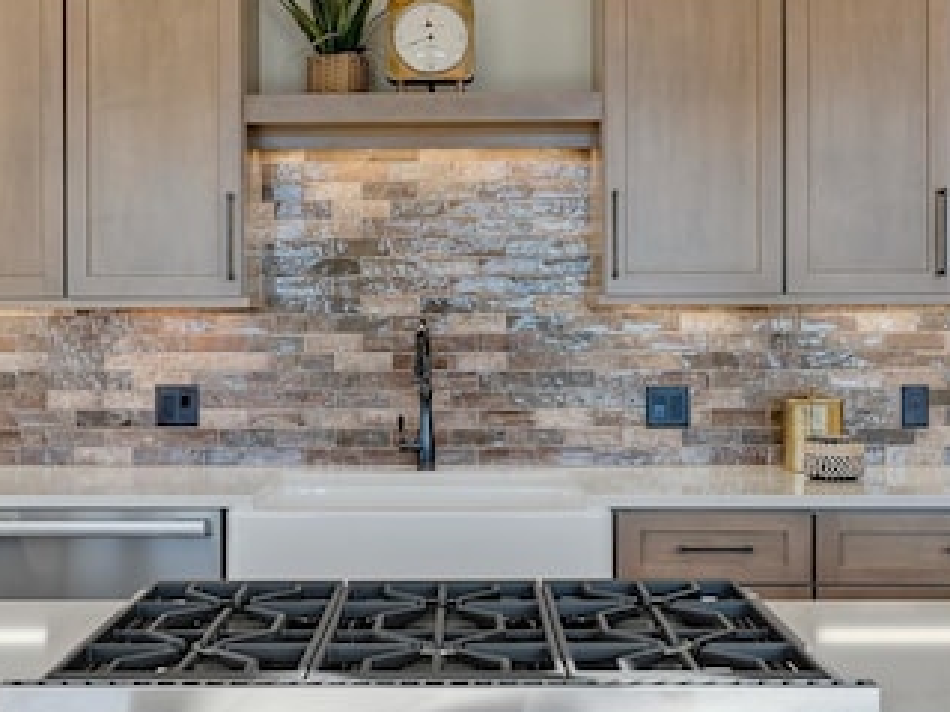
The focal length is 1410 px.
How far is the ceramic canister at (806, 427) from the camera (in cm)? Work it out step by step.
Edges: (800, 396), (800, 472)
Physical span: about 18.9 cm
Apparent span = 472 - 396 = 76 px
Depth = focal length * physical span / apparent span = 1410 * 18.9 / 76 = 350.6 cm
